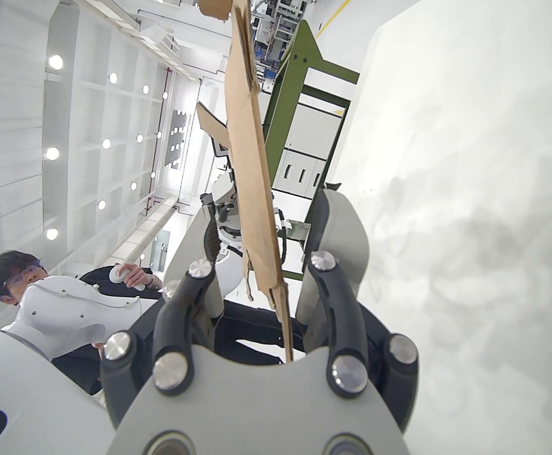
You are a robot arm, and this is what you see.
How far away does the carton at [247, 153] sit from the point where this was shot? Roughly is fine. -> ~12 cm.
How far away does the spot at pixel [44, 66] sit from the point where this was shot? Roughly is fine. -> ~368 cm.
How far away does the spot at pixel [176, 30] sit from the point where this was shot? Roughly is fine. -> ~539 cm.
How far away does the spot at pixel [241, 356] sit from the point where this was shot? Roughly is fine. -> ~94 cm.
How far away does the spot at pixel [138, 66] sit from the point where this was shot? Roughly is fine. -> ~601 cm.
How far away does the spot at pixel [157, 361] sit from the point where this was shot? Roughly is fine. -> ~6 cm.
